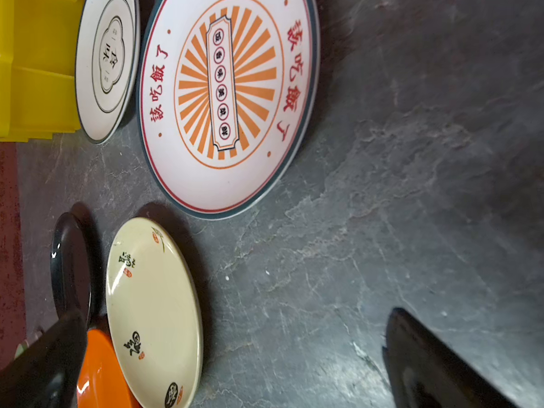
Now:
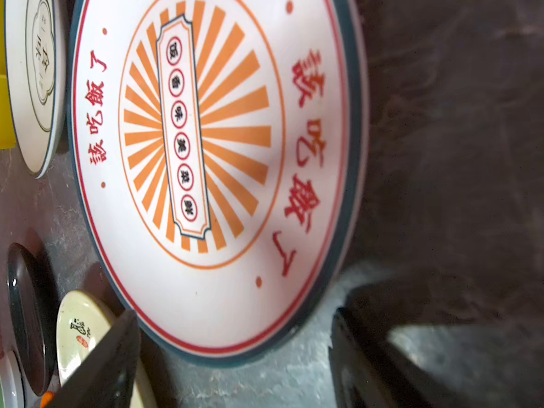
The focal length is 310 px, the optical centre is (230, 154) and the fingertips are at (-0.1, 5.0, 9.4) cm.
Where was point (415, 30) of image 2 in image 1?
[344, 9]
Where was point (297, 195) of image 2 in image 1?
[290, 97]
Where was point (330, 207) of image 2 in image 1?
[305, 90]
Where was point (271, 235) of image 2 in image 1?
[276, 125]
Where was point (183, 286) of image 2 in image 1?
[220, 181]
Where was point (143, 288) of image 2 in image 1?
[190, 193]
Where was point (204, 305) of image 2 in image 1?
[234, 185]
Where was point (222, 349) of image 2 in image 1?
[247, 199]
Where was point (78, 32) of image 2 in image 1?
[150, 33]
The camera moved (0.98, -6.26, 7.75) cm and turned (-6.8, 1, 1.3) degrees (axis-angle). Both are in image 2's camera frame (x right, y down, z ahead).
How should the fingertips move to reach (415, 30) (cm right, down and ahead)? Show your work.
In image 1: (344, 9)
Lens distortion: small
With the camera's turn undone = (344, 9) rotated by (6.8, -1, -1.3) degrees = (341, -40)
Parallax in x = 341 - 415 = -74 px
Pixels from centre = 341 - 230 = 111 px
Depth = (focal length * move right - pixels from centre * move ahead) / parallax = (310 * 0.98 - 111 * 7.75) / (-74) = (303.8 - 860.25) / (-74) = -556.45 / (-74) = 7.5 cm
Right of the camera: about 4.5 cm
Down from the camera: about -2.8 cm
Offset = (right, down, depth) - fingertips = (4.5, -2.8, 7.5) - (-0.1, 5.0, 9.4) = (4.6, -7.8, -1.9) cm
If I closed now, would that point be between the fingertips? no
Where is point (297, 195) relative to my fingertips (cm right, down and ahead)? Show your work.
In image 1: (290, 97)
Lens distortion: small
With the camera's turn undone = (290, 97) rotated by (6.8, -1, -1.3) degrees = (284, 57)
Parallax in y = 57 - 195 = -138 px
Pixels from centre = 57 - 154 = -97 px
Depth = (focal length * move down - pixels from centre * move ahead) / parallax = (310 * (-6.26) - (-97) * 7.75) / (-138) = (-1940.6 - (-751.75)) / (-138) = -1188.85 / (-138) = 8.6 cm
Right of the camera = (x - centre x) * depth / focal length = (297 - 230) * 8.6 / 310 = 1.9 cm
Down from the camera = (y - centre y) * depth / focal length = (195 - 154) * 8.6 / 310 = 1.1 cm
Offset = (right, down, depth) - fingertips = (1.9, 1.1, 8.6) - (-0.1, 5.0, 9.4) = (2.0, -3.9, -0.8) cm
If I closed now, would that point be between the fingertips? no
